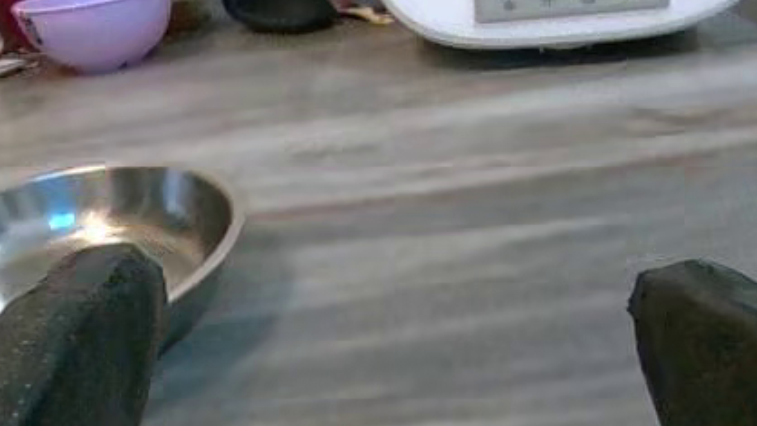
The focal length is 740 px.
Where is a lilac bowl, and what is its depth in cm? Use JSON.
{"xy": [93, 28], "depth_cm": 62.2}
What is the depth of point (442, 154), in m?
0.383
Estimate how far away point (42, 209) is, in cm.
31.9
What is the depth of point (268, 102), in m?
0.509
